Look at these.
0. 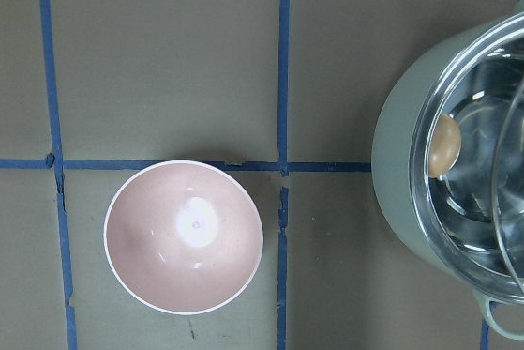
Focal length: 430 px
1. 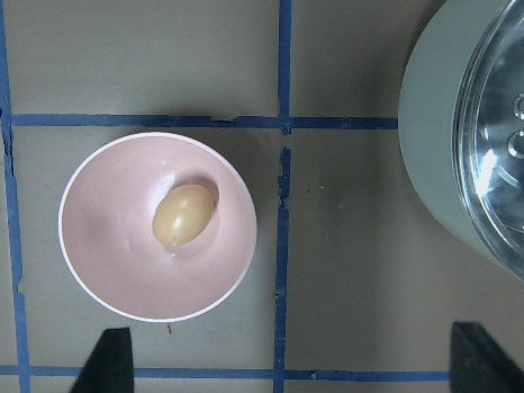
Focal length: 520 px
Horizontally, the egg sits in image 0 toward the right.
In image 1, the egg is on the left.
